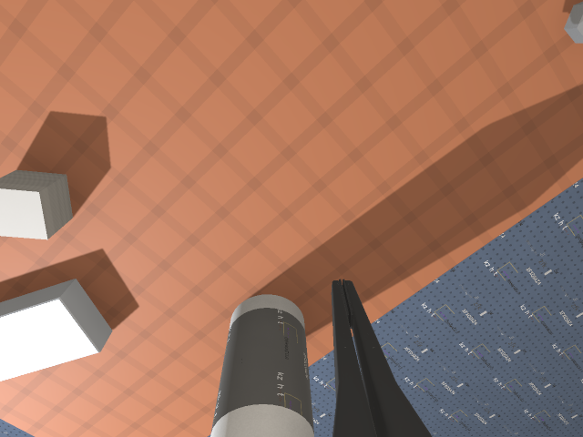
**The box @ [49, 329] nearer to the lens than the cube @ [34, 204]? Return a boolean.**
False

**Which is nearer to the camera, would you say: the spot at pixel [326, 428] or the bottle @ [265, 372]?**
bottle @ [265, 372]

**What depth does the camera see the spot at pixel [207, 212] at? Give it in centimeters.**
24.3

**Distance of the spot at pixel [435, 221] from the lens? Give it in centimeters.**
25.0

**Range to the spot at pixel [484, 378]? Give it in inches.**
50.4

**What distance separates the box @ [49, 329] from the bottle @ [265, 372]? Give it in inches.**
6.0

